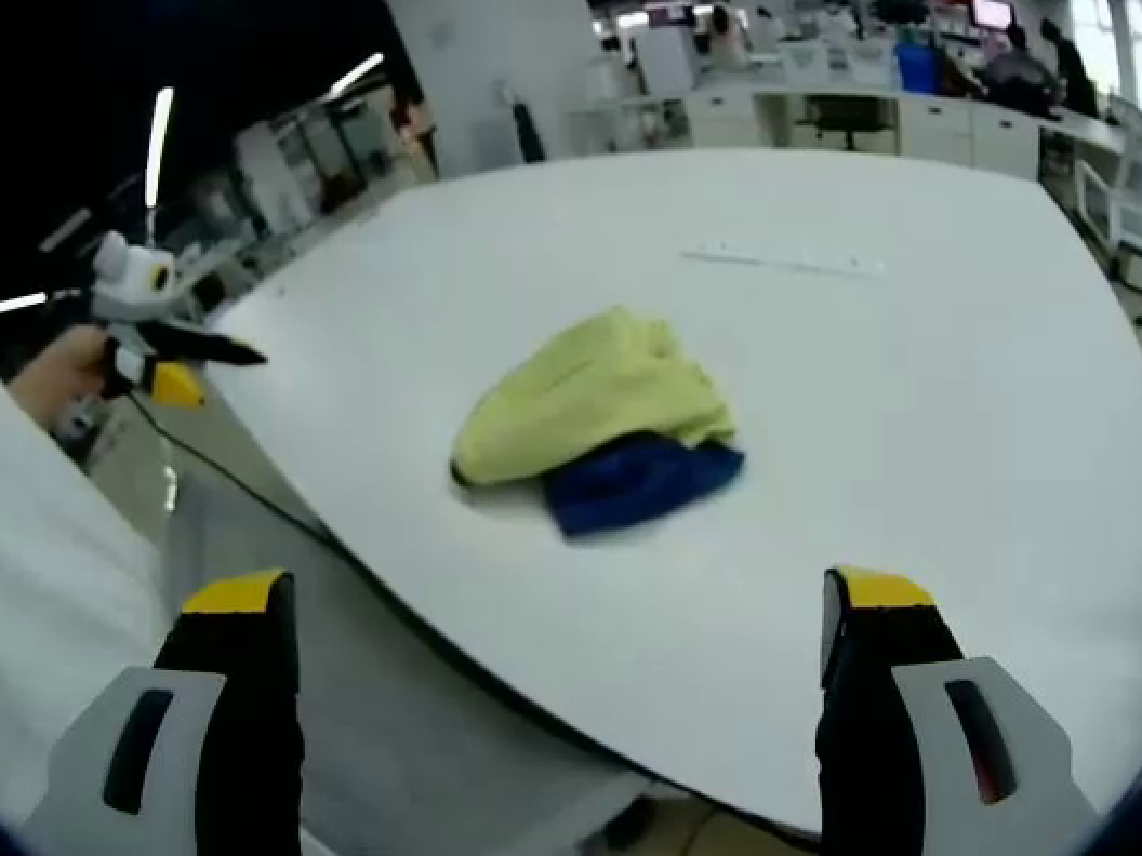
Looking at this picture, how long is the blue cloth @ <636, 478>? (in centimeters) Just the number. 15.4
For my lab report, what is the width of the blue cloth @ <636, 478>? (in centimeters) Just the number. 6.5
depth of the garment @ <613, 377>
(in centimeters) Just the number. 36.5
